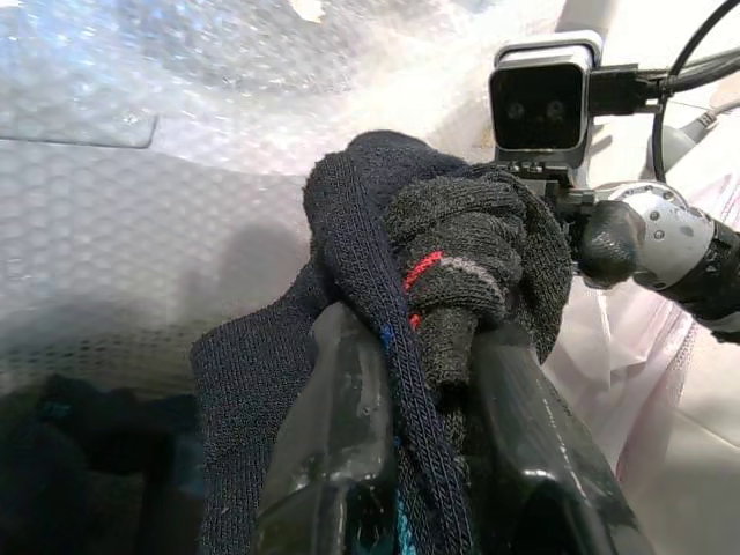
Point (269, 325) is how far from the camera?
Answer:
around 11.6 centimetres
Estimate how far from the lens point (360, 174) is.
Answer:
around 11.4 centimetres
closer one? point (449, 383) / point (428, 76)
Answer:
point (449, 383)
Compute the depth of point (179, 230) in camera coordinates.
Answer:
around 24.8 centimetres
